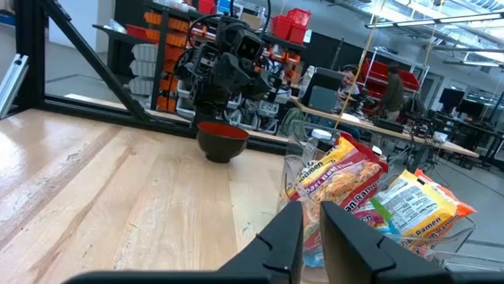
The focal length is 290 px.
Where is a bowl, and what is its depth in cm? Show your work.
Position in the image: (222, 138)
Edges: (197, 138), (245, 146)
Apparent size = √((245 − 197)² + (146 − 138)²) = 49 px
Real size ≈ 10.2 cm
Depth = focal length × real size ÷ apparent size = 290 × 10.2 ÷ 49 = 60.4 cm
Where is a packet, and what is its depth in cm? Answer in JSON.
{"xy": [339, 178], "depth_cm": 34.7}
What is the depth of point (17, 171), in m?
0.399
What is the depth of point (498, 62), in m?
4.936
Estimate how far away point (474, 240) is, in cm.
267.1
